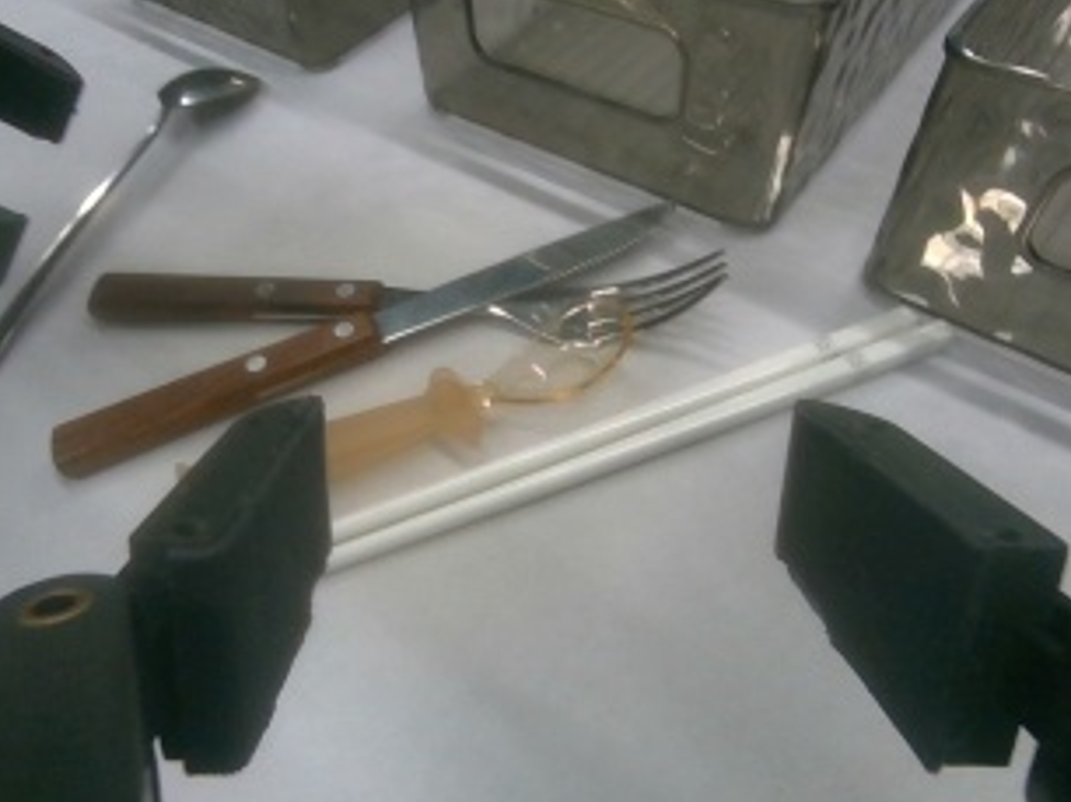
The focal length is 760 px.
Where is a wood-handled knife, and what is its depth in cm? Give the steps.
Pixel: (117, 432)
Edge pixels: (53, 458), (667, 212)
Span in pixels = sqrt((667 - 53)**2 + (458 - 212)**2) = 661 px
Actual span ~ 19.9 cm
Distance from the camera = focal length * actual span / span in pixels = 760 * 19.9 / 661 = 22.9 cm
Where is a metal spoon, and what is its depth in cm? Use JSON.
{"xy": [204, 89], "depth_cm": 31.7}
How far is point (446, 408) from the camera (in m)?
0.208
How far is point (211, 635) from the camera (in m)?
0.068
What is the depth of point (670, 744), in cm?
16.2
